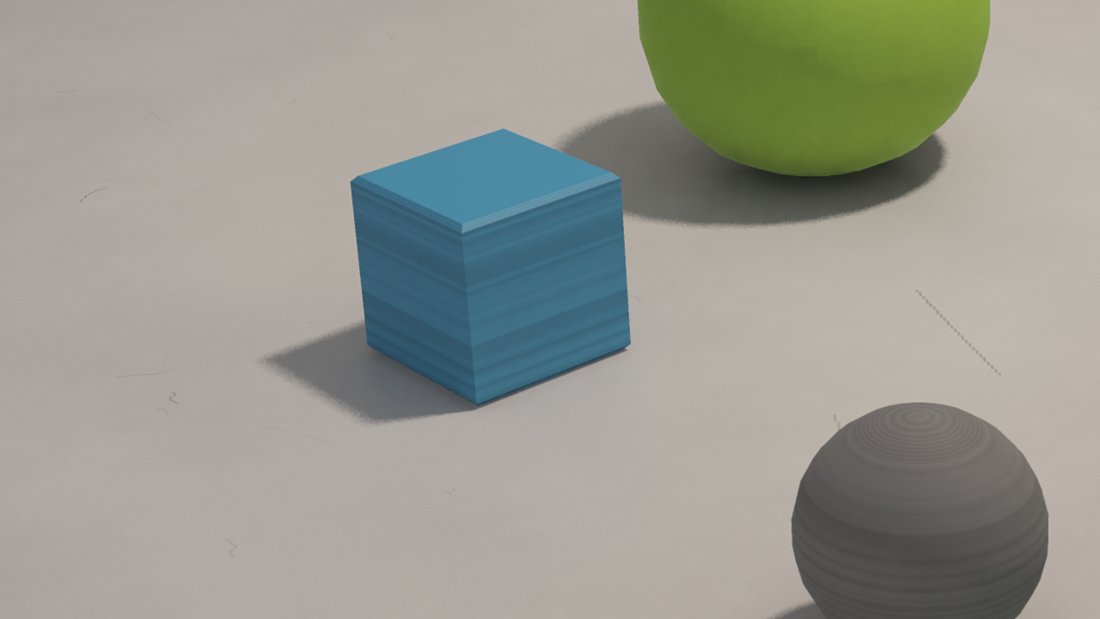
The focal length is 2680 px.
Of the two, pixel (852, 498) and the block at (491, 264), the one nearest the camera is pixel (852, 498).
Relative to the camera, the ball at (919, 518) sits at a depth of 421 mm.
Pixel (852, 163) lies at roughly 624 mm from the camera.
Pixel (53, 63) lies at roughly 763 mm from the camera.
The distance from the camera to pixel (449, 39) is 758 mm.
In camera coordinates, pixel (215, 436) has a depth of 539 mm.
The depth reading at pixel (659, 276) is 596 mm.
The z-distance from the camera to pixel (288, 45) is 763 mm.
